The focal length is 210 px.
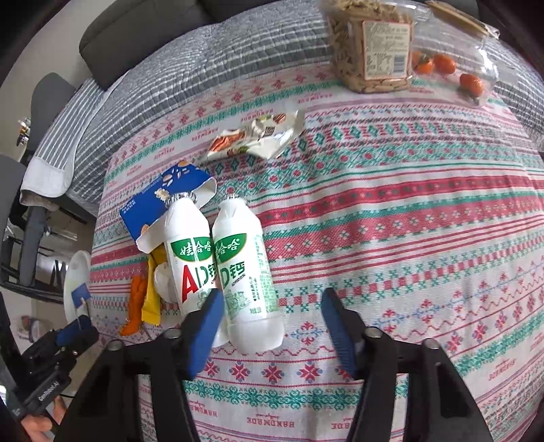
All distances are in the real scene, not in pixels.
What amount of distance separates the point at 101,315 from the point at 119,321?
0.056 meters

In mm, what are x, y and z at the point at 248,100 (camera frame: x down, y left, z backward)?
(-179, 32, -226)

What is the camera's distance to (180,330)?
3.06 inches

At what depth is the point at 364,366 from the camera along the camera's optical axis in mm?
61

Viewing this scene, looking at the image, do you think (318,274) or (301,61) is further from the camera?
(301,61)

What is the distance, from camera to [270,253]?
0.542ft

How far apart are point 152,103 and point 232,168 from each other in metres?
0.253

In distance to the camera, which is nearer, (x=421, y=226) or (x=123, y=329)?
(x=421, y=226)

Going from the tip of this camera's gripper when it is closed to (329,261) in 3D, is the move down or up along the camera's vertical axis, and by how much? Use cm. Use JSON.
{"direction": "up", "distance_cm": 2.1}

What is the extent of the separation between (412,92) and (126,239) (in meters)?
0.409

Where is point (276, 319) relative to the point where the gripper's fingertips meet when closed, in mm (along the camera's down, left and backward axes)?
(15, -1, 1)

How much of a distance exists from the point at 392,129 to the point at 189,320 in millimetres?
221

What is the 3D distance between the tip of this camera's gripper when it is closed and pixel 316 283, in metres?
0.036

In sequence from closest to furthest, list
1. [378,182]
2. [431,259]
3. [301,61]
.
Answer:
[431,259] < [378,182] < [301,61]

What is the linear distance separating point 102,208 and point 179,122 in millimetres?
204

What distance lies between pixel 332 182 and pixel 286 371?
15.2cm

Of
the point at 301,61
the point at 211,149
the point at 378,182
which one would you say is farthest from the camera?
the point at 301,61

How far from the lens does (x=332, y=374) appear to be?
124 millimetres

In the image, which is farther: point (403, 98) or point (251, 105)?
point (251, 105)

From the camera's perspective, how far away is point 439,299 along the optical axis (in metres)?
0.112

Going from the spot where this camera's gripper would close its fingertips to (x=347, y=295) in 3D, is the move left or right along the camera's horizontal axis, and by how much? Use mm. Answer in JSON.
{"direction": "right", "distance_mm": 51}

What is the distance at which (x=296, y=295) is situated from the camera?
0.150 metres

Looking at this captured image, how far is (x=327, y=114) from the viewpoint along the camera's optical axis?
184 mm

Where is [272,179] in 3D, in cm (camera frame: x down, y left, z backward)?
(-5.4, 0.1, -18.4)

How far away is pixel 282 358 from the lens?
13.8 centimetres

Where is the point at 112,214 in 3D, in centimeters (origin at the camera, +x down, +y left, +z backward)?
(-4.0, 25.7, -26.0)

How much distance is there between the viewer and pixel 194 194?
0.174 meters
